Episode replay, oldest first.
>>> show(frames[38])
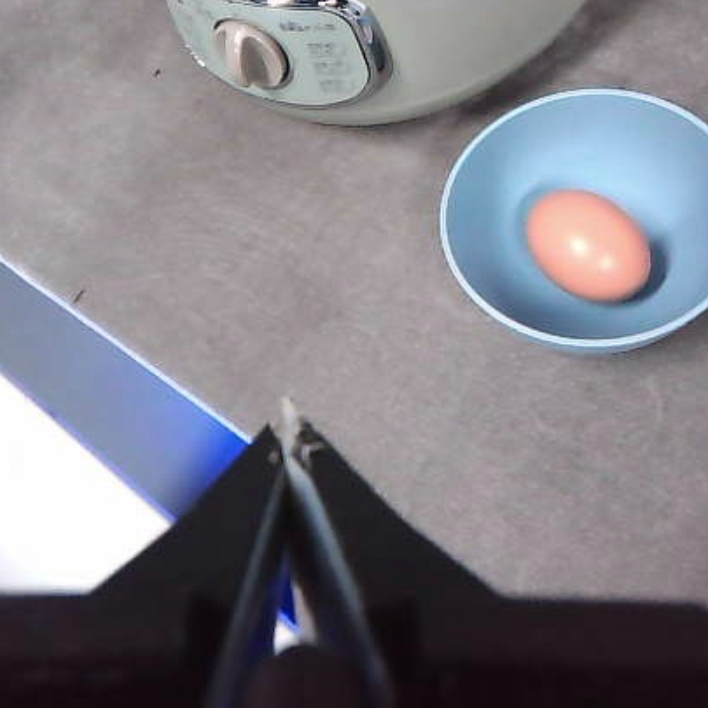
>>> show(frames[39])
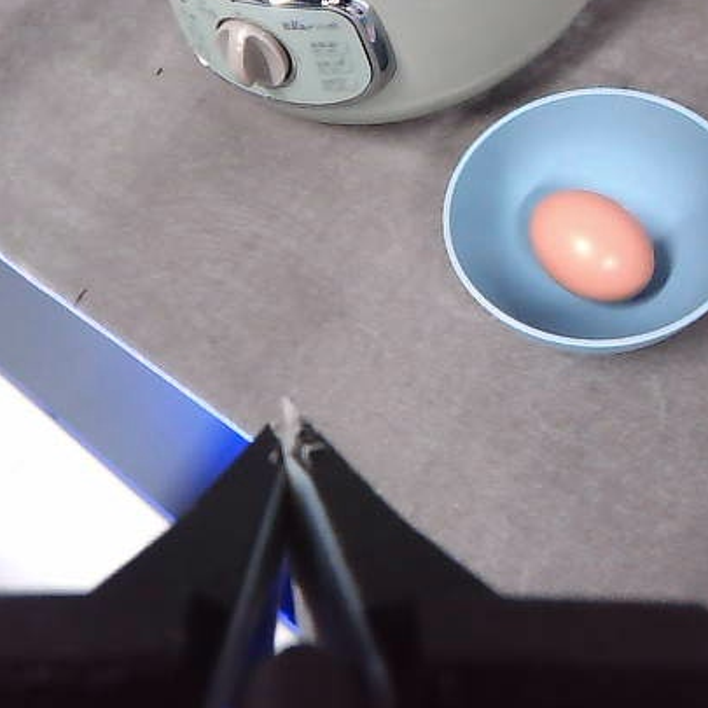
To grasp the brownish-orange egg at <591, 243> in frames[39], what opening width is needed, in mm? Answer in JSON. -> {"estimate_mm": 41}
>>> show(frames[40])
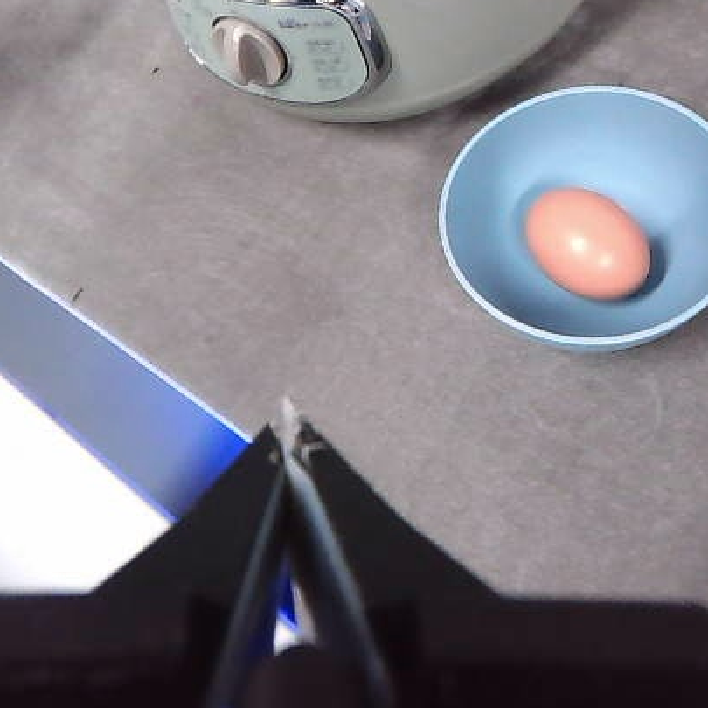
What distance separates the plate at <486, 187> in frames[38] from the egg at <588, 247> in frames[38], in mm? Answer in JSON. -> {"estimate_mm": 53}
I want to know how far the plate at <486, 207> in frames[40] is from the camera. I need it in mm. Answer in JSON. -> {"estimate_mm": 368}
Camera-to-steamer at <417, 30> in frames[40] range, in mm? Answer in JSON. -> {"estimate_mm": 352}
